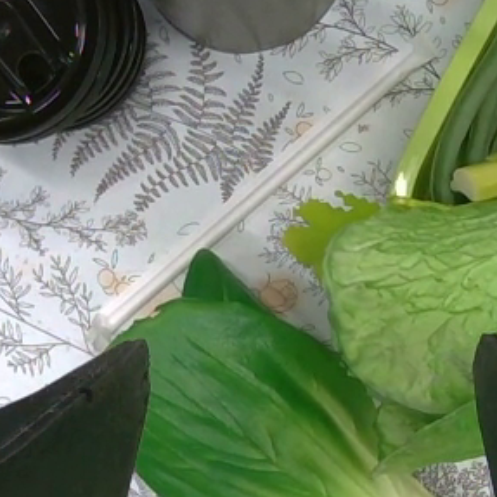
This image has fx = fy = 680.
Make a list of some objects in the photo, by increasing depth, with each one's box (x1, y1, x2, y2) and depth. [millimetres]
- green leafy vegetable: [282, 192, 381, 279], 272 mm
- green leafy vegetable: [182, 249, 267, 310], 297 mm
- wrapped white straw: [88, 36, 438, 352], 343 mm

